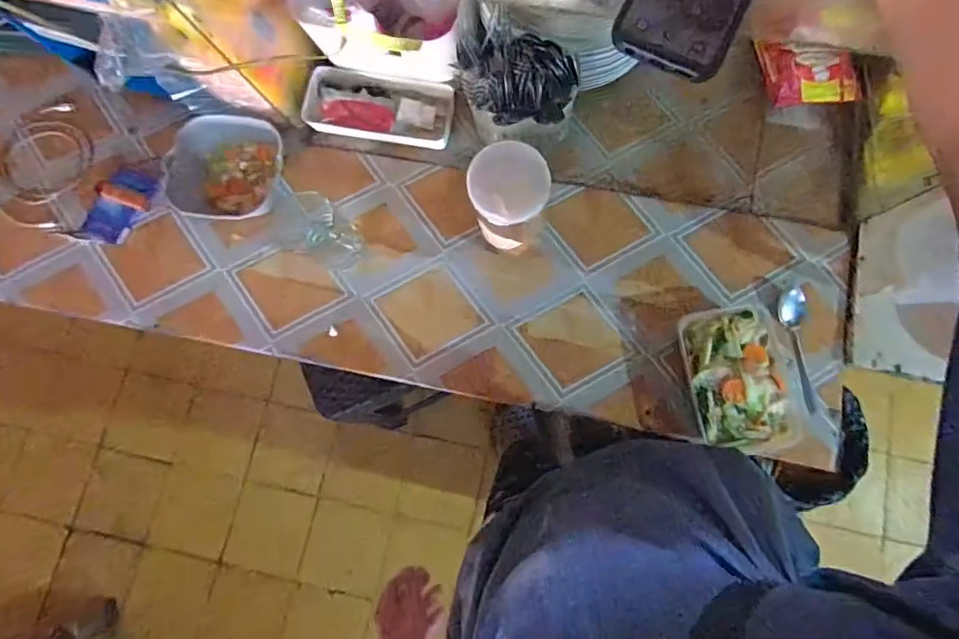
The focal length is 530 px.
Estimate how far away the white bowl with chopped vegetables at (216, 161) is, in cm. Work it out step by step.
Edge pixels: (165, 167), (282, 167)
Real span ≈ 16.0 cm
Span in the image = 282 − 165 = 117 px
Depth = focal length × real span ÷ span in the image = 530 × 16.0 ÷ 117 = 72.5 cm
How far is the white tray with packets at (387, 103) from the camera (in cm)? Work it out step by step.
Edge pixels: (305, 96), (453, 121)
Real span ≈ 21.1 cm
Span in the image = √((453 − 305)² + (121 − 96)²) = 150 px
Depth = focal length × real span ÷ span in the image = 530 × 21.1 ÷ 150 = 74.6 cm
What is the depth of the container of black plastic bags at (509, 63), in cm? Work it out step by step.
Edge pixels: (486, 2), (486, 144)
Real span ≈ 18.1 cm
Span in the image = 144 − 2 = 142 px
Depth = focal length × real span ÷ span in the image = 530 × 18.1 ÷ 142 = 67.6 cm
